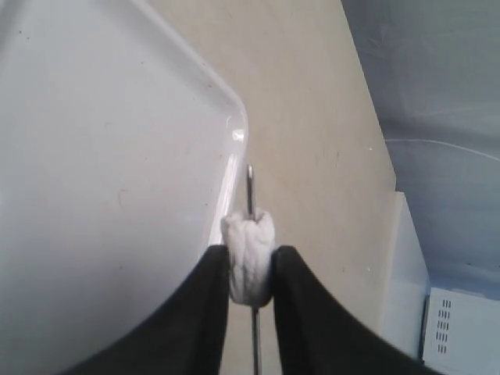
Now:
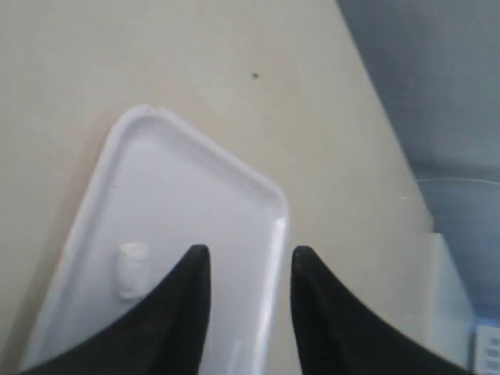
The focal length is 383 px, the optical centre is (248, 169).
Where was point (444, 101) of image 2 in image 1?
[419, 52]
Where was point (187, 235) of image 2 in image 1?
[121, 119]
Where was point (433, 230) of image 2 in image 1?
[396, 189]
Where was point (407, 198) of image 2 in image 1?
[374, 151]
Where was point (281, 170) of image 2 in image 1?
[243, 81]
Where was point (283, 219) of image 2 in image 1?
[240, 132]
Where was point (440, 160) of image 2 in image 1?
[409, 119]
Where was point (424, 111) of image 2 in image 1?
[398, 63]
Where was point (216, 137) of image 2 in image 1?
[163, 14]
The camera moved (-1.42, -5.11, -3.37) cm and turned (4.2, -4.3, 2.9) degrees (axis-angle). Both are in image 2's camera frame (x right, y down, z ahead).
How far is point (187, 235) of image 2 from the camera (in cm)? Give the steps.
Same point in image 1: (121, 119)
Lens distortion: small
Corrected for the turn = (121, 119) rotated by (-4.2, 4.3, -2.9) degrees = (151, 154)
Shift in y = 154 - 235 = -81 px
Pixels from centre = 154 - 169 = -15 px
Depth = (focal length * move down - pixels from centre * move ahead) / shift = (383 * (-5.11) - (-15) * (-3.37)) / (-81) = (-1957.13 - 50.55) / (-81) = -2007.68 / (-81) = 24.8 cm
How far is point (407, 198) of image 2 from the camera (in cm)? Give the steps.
Same point in image 1: (374, 151)
Lens distortion: small
Corrected for the turn = (374, 151) rotated by (-4.2, 4.3, -2.9) degrees = (406, 172)
Shift in y = 172 - 198 = -26 px
Pixels from centre = 172 - 169 = 3 px
Depth = (focal length * move down - pixels from centre * move ahead) / shift = (383 * (-5.11) - 3 * (-3.37)) / (-26) = (-1957.13 - (-10.11)) / (-26) = -1947.02 / (-26) = 74.9 cm
